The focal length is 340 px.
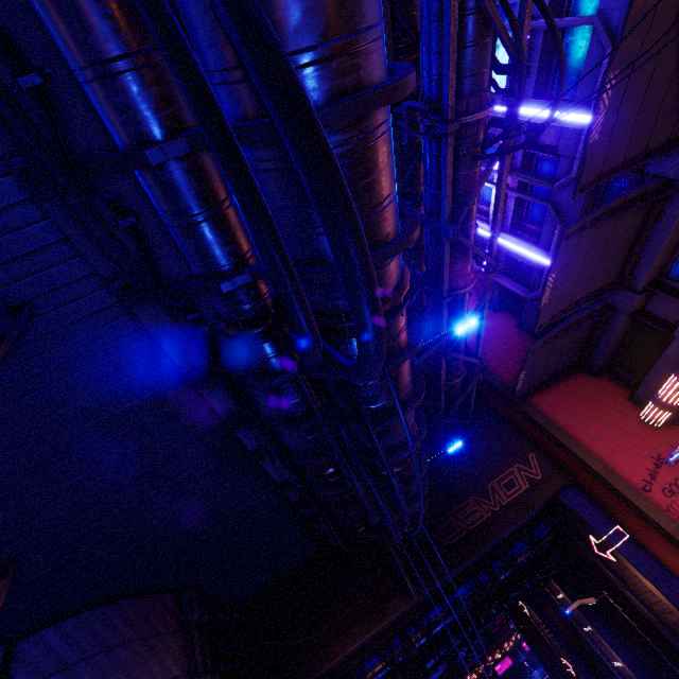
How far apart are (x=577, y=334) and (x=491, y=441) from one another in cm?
646

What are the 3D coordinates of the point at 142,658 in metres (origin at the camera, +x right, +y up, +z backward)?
(-4.95, -8.01, -8.53)

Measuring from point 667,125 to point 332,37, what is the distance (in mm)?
11272

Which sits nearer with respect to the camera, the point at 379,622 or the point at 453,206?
the point at 453,206

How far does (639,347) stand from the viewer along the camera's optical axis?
1438 cm

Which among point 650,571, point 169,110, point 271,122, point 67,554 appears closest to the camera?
point 271,122

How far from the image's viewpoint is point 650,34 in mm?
6926

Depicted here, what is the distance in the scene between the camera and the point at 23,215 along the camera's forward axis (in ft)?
13.1

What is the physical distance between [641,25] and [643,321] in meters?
11.0

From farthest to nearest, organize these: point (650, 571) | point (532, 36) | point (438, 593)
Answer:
point (438, 593) → point (650, 571) → point (532, 36)

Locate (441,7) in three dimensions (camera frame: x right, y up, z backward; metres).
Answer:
(1.99, 6.44, -6.60)

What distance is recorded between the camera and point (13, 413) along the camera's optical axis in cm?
525

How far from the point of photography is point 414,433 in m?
7.93

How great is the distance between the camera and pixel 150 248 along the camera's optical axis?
4.55m

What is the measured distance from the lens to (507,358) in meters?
17.9

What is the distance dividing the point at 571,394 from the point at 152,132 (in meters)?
18.4

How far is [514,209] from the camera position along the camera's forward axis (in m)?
15.8

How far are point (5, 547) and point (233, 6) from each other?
9.73m

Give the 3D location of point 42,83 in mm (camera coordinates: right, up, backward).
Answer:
(-2822, 2438, -3230)

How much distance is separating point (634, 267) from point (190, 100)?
15.5 metres

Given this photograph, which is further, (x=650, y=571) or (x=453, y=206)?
(x=650, y=571)

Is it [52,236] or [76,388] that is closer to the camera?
[52,236]

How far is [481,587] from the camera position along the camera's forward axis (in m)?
15.8
